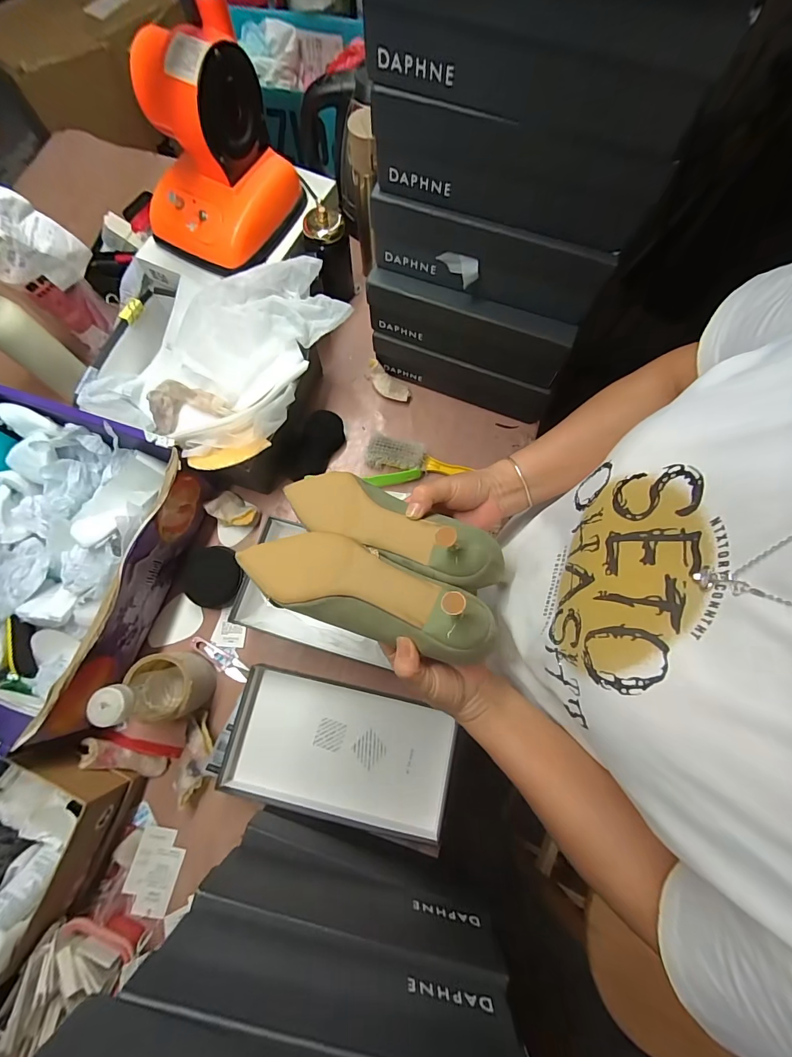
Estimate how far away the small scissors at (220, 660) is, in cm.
60.8
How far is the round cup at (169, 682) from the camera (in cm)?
54.7
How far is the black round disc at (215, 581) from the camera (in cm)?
62.8
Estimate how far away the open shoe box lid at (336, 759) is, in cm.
56.6
